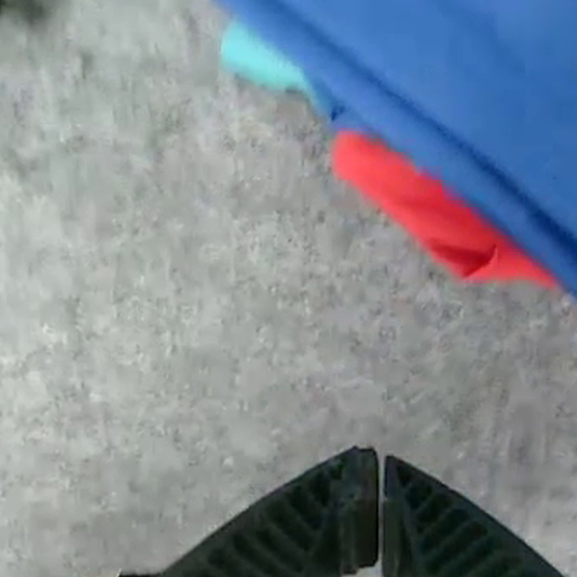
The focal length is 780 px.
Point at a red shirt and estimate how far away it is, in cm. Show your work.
Pixel: (441, 221)
Edges: (335, 137), (507, 279)
Span in the image = √((507 - 335)² + (279 - 137)²) = 223 px
Actual span ≈ 5.0 cm
Distance = focal length · actual span / span in the image = 780 · 5.0 / 223 = 17.5 cm
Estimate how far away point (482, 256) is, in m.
0.17
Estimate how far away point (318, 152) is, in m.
0.20
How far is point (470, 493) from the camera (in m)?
0.24
